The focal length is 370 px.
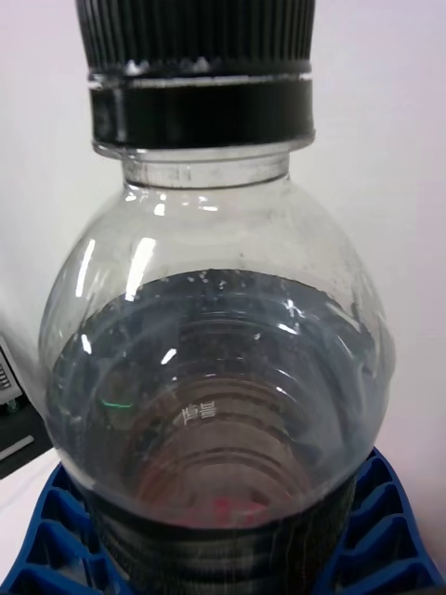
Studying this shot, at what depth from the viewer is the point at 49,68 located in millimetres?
429

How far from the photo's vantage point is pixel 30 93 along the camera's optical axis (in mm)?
488

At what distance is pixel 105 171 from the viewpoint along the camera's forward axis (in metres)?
0.446

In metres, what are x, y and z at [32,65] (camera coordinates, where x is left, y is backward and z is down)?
(0.236, -0.455, -0.297)

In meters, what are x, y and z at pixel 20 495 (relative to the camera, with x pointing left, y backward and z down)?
(0.384, -0.698, 0.377)

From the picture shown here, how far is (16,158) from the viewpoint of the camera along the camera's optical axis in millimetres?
592

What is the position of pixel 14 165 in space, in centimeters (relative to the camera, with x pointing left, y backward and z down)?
(34.4, -60.8, -22.6)

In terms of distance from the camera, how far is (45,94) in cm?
45.8

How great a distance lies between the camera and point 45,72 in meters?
0.437

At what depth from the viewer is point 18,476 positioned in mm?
759

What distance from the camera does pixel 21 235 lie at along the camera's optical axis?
0.718 m

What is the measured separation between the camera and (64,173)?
0.510 meters
